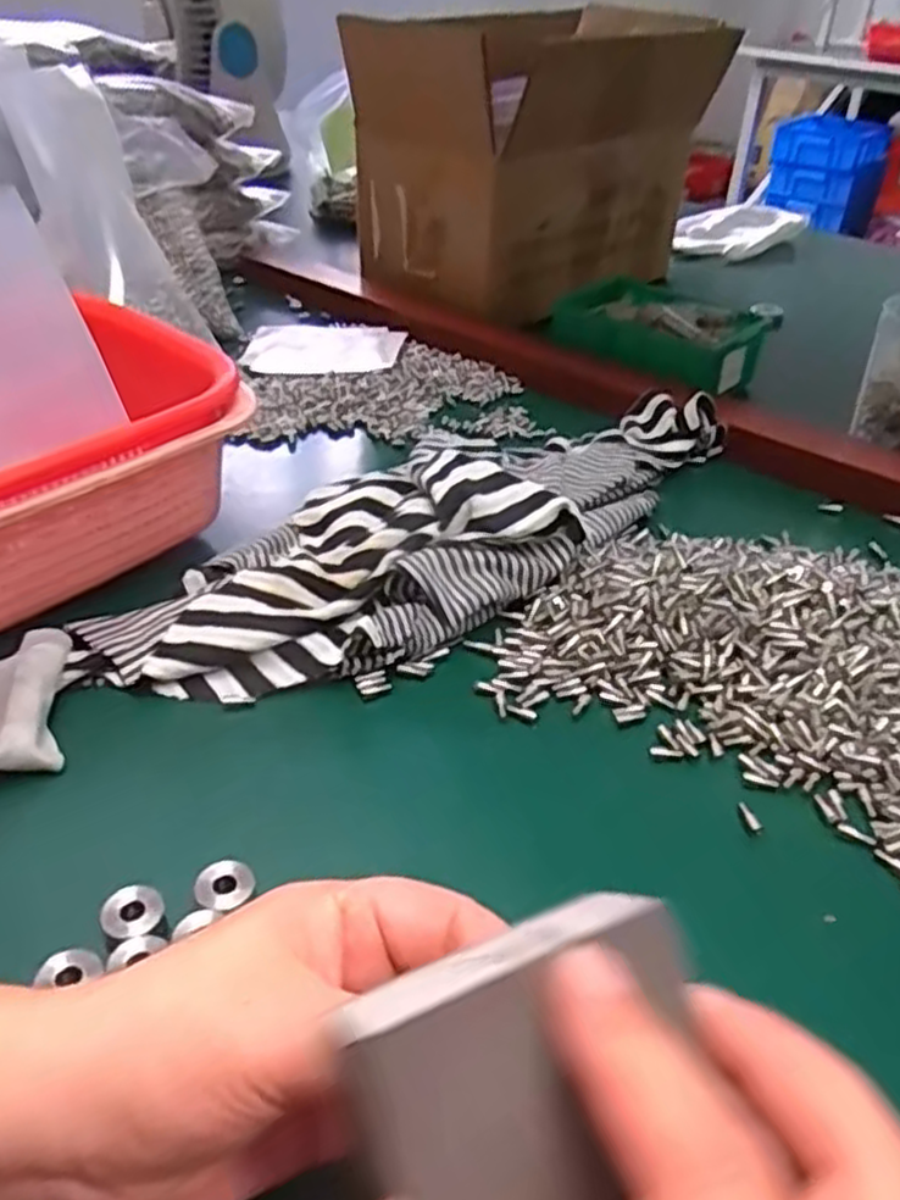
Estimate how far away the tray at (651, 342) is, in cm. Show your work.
Edge pixels: (550, 311), (759, 354)
True span ≈ 16.4 cm
Span in the image = √((759 - 550)² + (354 - 311)²) = 213 px
Focal length ≈ 900 px
Distance from the camera = focal length × true span / span in the image = 900 × 16.4 / 213 = 69.3 cm
